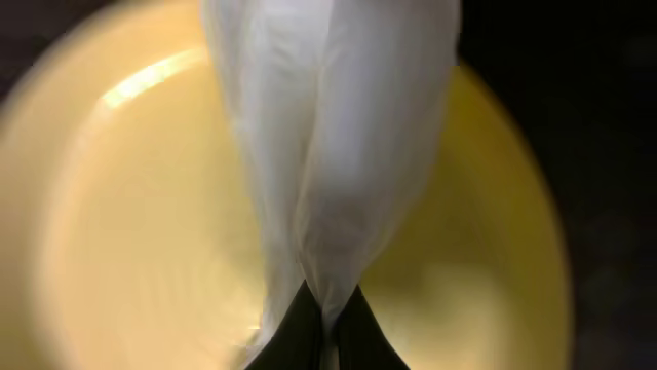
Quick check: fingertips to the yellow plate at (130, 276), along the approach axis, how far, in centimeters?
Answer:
2.4 cm.
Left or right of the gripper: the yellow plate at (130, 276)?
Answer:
Left.
